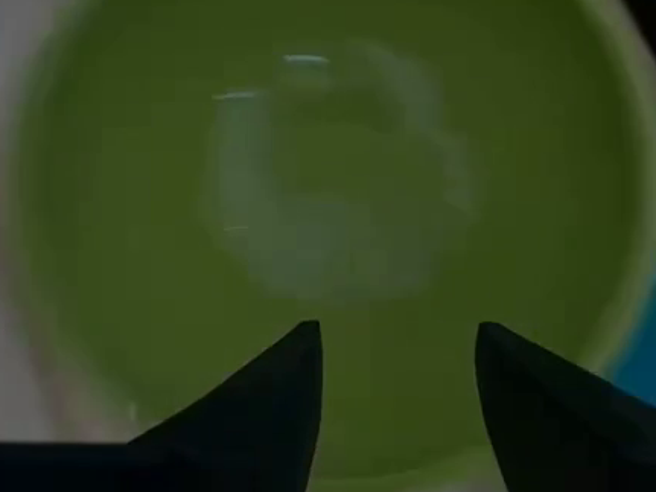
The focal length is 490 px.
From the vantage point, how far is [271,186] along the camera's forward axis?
0.704ft

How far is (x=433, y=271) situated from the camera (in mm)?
203

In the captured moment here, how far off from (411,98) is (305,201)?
63 mm

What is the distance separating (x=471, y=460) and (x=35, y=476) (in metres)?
0.118

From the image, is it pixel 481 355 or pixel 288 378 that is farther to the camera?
pixel 481 355

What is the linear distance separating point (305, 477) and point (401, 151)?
153 mm

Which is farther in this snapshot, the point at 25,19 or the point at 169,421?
the point at 25,19

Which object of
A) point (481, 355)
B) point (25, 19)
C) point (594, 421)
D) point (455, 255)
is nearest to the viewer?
point (594, 421)

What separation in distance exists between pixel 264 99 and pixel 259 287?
80mm

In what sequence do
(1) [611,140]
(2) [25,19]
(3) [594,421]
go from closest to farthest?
(3) [594,421] < (1) [611,140] < (2) [25,19]

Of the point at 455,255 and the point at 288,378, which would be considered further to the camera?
the point at 455,255

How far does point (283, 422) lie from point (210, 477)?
1.03 inches

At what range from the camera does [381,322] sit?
198 millimetres

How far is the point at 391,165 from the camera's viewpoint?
21.3cm

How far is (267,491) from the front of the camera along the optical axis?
0.211 feet

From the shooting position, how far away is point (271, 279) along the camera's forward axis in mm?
209

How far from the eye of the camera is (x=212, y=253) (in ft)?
0.676

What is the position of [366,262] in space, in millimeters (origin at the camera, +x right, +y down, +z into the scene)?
(16, 7, 208)

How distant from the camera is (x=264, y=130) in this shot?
0.216m

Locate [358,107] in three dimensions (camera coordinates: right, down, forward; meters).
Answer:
(0.013, -0.060, 0.214)

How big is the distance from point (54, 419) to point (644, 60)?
306 mm

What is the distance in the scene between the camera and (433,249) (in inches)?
8.08

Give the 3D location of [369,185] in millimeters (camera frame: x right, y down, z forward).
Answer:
(18, -26, 213)
